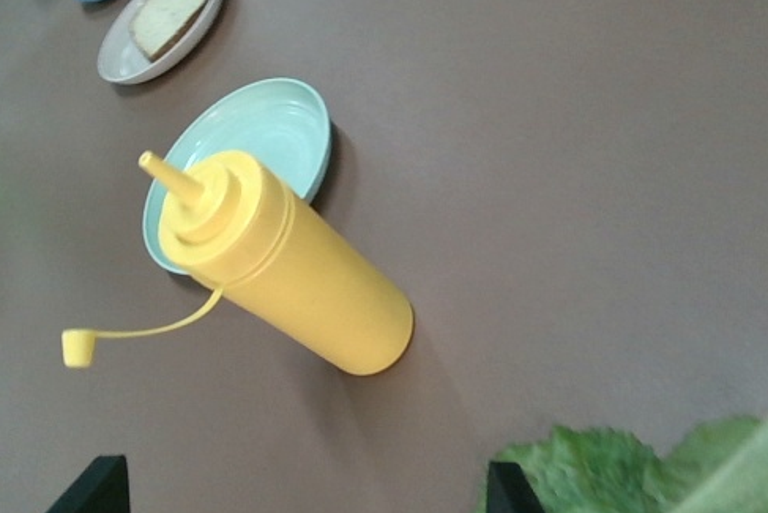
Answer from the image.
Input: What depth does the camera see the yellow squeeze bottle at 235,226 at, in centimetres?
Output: Around 26.2 cm
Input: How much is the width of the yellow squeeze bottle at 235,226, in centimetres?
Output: Around 5.8 cm
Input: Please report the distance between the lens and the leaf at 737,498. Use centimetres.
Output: Around 25.0 cm
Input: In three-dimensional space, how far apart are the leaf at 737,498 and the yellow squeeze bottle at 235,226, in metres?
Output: Around 0.238 m
